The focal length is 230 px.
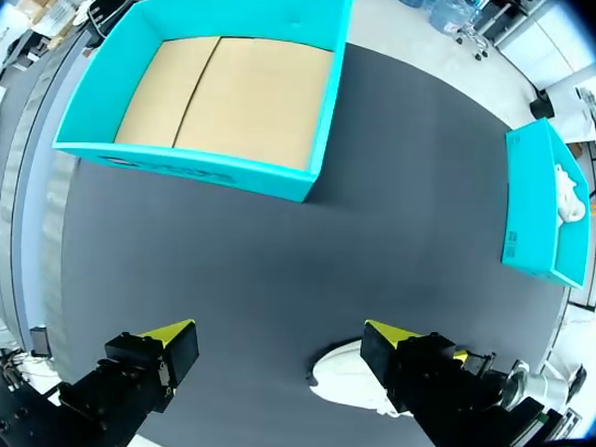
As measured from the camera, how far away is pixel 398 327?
32.3 centimetres

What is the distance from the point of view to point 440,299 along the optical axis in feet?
1.074

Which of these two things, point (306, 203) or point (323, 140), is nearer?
point (323, 140)

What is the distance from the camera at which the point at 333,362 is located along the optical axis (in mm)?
275

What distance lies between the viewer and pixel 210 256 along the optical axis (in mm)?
315

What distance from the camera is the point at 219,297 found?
314mm

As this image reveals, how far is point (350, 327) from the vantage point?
32.0 cm

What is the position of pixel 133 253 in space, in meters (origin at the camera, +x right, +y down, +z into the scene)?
(-0.270, 0.046, 0.309)

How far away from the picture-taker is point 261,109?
1.047ft

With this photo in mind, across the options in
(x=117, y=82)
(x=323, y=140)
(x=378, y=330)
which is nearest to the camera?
(x=378, y=330)

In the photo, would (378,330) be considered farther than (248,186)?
No

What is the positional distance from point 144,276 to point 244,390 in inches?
10.12

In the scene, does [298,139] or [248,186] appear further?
[298,139]

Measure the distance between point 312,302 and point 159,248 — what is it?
248mm

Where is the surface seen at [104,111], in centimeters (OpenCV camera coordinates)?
(-32.2, -20.1, 25.6)

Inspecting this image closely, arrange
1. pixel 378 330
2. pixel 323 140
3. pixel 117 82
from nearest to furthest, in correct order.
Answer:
pixel 378 330, pixel 323 140, pixel 117 82

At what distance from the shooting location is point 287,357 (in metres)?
0.315

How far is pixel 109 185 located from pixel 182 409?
45.4cm

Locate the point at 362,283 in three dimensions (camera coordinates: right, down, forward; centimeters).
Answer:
(9.5, 8.6, 32.2)

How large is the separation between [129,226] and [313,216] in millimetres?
299

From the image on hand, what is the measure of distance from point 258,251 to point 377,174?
20.7 cm

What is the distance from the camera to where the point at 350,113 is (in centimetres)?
32.7

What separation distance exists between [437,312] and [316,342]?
0.713 ft
